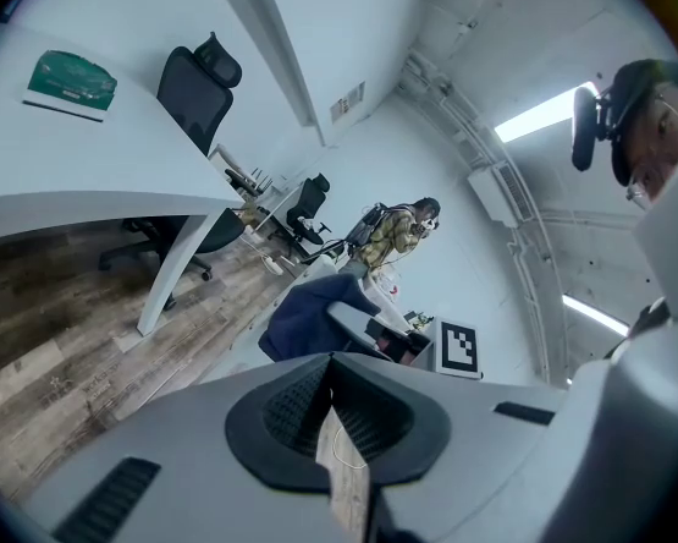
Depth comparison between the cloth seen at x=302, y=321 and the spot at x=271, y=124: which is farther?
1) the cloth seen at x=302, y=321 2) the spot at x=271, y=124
2) the spot at x=271, y=124
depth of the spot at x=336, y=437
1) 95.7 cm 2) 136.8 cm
1) 95.7 cm
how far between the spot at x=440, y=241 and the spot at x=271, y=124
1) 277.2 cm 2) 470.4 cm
1) 277.2 cm
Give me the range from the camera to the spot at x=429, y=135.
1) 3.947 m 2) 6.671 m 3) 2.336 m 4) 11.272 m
3) 2.336 m
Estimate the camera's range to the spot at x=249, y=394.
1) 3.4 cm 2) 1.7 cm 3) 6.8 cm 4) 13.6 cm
3) 6.8 cm
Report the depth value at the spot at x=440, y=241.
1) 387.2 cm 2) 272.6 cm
2) 272.6 cm
